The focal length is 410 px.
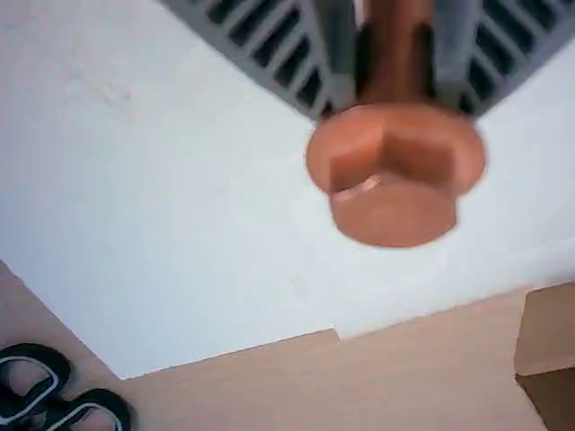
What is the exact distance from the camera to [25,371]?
202 mm

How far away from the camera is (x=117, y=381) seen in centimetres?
21.0

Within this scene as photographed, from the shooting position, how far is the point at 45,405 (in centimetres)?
19.6

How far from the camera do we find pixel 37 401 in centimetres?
19.4

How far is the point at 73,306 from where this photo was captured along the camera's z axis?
0.217 metres

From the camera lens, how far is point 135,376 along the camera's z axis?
8.38 inches

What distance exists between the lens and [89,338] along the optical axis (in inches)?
8.38

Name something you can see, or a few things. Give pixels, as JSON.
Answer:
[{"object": "copper bolt", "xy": [391, 174]}]

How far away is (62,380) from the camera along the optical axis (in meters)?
0.201
